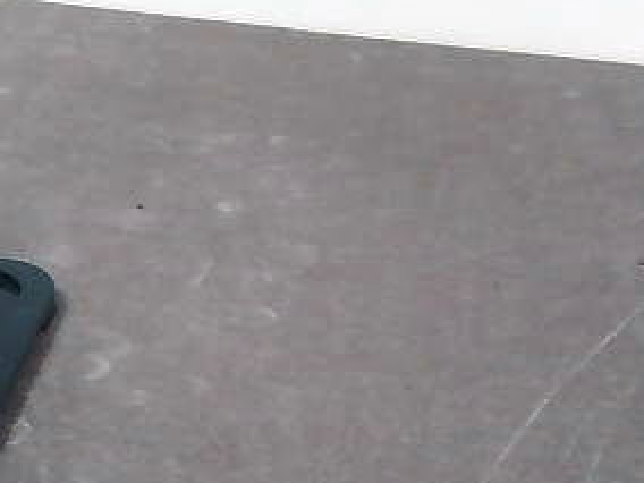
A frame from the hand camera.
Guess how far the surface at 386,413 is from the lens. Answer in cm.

34.3 cm

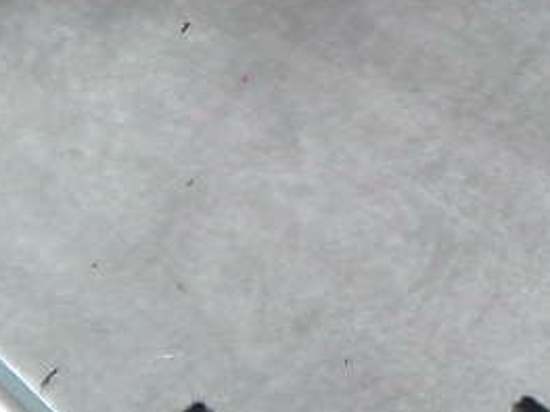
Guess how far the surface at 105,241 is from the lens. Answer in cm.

38.3 cm

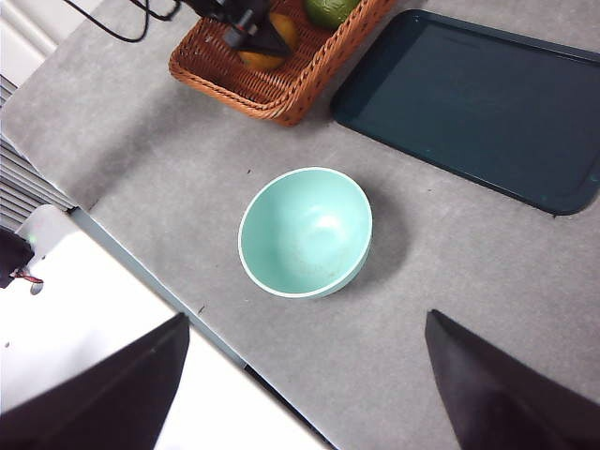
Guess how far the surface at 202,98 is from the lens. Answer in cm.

54.7 cm

